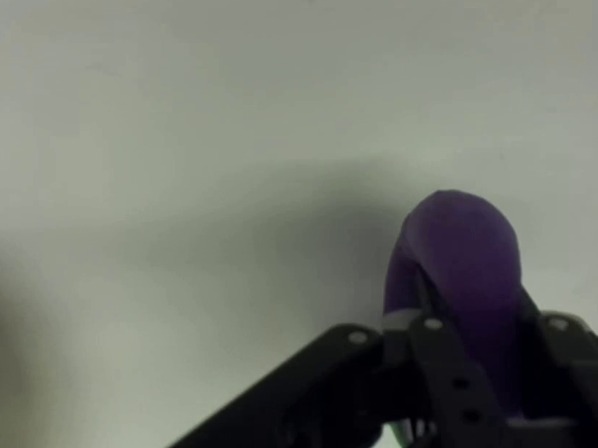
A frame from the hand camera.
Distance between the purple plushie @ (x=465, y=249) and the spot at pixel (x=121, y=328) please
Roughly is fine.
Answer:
Estimated: 0.13 metres.
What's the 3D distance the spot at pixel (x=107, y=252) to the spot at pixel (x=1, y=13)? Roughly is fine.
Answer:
Best guess: 0.09 metres.
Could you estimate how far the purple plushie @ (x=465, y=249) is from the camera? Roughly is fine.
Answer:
Depth: 0.15 metres.
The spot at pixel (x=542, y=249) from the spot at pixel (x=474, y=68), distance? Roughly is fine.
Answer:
Around 0.08 metres.
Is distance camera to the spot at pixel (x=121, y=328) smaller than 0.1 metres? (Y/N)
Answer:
N
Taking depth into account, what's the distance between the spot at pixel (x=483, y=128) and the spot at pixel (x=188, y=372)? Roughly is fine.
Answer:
Somewhere around 0.15 metres.
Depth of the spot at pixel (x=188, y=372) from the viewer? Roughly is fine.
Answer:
0.21 metres or so.
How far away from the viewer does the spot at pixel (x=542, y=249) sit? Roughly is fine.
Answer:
It's about 0.22 metres away.
